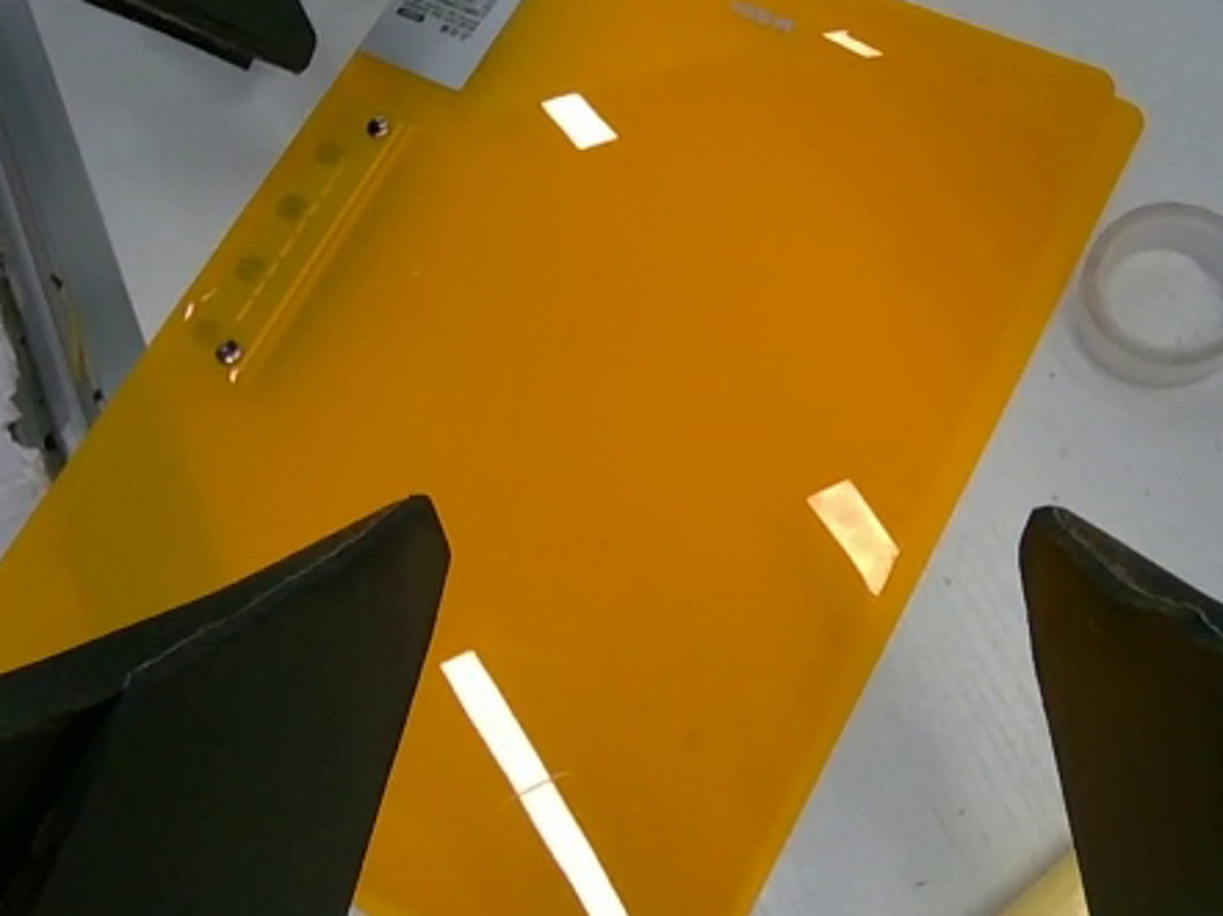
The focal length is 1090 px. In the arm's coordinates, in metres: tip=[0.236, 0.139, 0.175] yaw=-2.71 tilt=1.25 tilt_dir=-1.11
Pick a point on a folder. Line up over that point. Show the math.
Folder: at (679, 291)
Where the gripper would land: (810, 674)
Offset right in the picture ~ -0.040 m
Offset up in the picture ~ 0.116 m
Picture right, in the arm's axes = (cos(yaw), sin(yaw)) = (cos(-2.71), sin(-2.71)) = (-0.908, -0.418)
Picture up, in the arm's axes = (-sin(yaw), cos(yaw)) = (0.418, -0.908)
Move = offset right * picture right + offset up * picture up = -0.040 * (-0.908, -0.418) + 0.116 * (0.418, -0.908) = (0.085, -0.089) m
New position = tip + move = (0.236, 0.139) + (0.085, -0.089) = (0.321, 0.050) m
Length of the move = sqrt(0.085**2 + (-0.089)**2) = 0.123 m
Lined up to begin with (within 0.02 m)? 0.123 >= 0.02, so no
